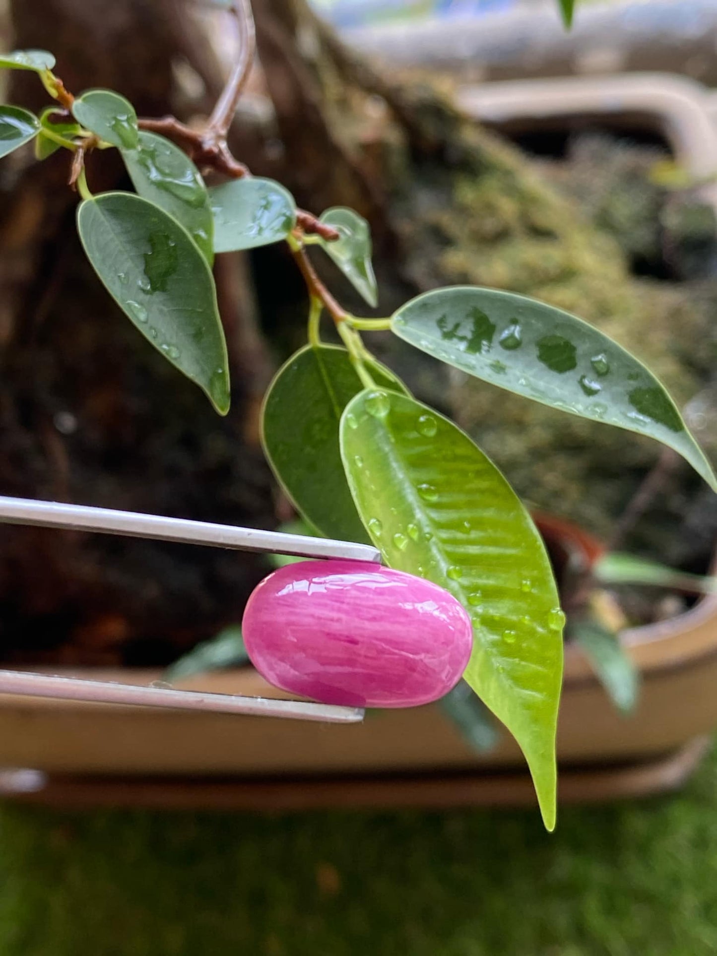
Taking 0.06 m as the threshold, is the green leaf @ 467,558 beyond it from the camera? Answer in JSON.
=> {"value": true}
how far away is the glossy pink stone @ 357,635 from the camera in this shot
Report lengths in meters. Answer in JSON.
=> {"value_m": 0.07}
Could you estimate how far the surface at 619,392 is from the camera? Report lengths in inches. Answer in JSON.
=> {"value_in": 3}
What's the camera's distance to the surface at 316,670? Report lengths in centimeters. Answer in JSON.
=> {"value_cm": 7}
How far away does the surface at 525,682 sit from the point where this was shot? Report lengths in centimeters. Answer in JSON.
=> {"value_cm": 8}
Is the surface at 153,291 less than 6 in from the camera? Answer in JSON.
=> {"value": true}
